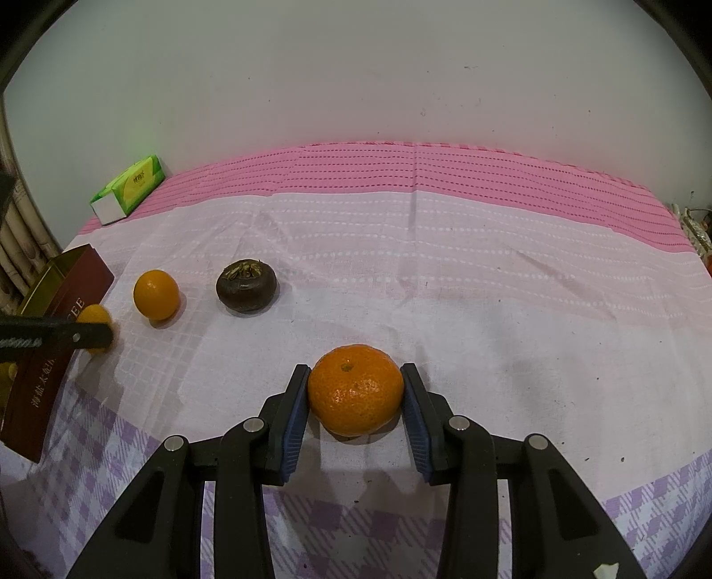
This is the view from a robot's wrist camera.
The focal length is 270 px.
* **the cloth near (x=444, y=275)–the mandarin near (x=356, y=389) distance:** 10.0 centimetres
